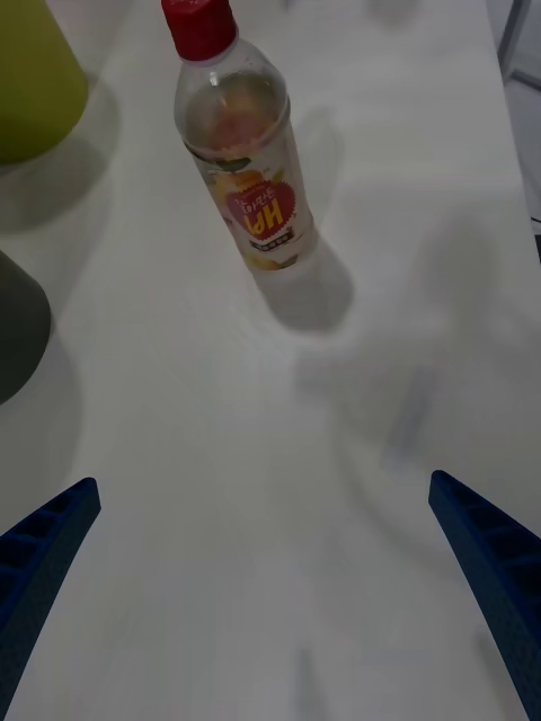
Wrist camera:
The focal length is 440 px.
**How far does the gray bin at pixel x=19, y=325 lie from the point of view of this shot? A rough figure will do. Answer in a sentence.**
I'd estimate 15 in.

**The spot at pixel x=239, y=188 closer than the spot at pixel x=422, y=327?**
Yes.

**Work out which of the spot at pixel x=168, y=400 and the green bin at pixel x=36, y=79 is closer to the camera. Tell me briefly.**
The spot at pixel x=168, y=400, it seems.

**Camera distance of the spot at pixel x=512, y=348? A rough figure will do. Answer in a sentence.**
It's roughly 13 in from the lens.

